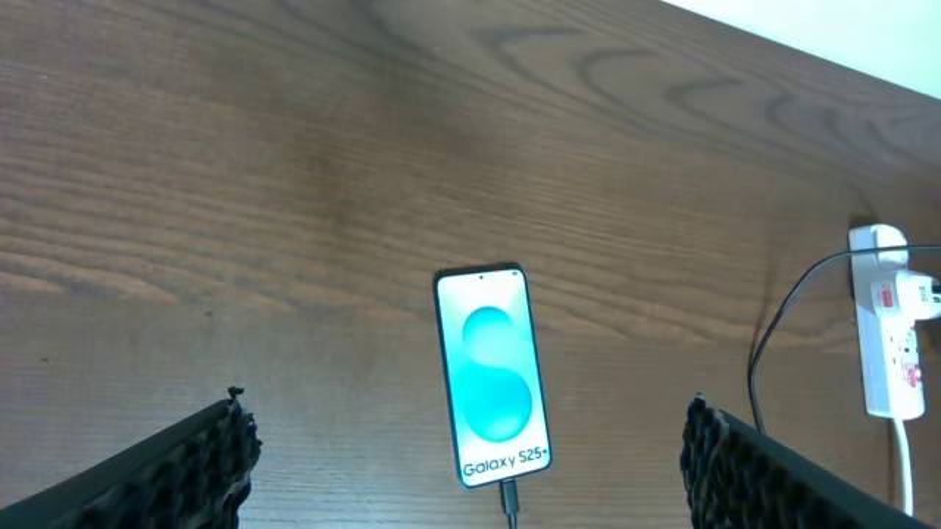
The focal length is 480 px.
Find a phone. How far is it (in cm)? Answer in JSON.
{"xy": [481, 293], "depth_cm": 36.9}
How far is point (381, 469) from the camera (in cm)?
33.3
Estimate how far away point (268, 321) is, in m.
0.32
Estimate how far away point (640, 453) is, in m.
0.40
